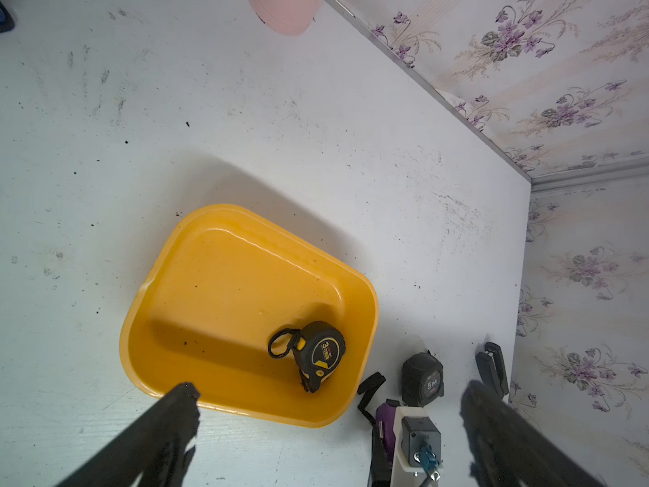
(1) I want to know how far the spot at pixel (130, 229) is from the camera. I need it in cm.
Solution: About 26.9 cm.
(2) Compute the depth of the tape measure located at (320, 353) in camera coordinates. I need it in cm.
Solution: About 32.9 cm.
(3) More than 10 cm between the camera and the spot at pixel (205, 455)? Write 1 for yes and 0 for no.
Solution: 1
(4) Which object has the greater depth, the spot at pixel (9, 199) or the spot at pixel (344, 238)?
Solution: The spot at pixel (344, 238).
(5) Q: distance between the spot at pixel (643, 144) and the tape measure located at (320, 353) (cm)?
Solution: About 75.0 cm.
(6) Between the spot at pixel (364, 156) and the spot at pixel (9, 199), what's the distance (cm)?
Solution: About 38.3 cm.
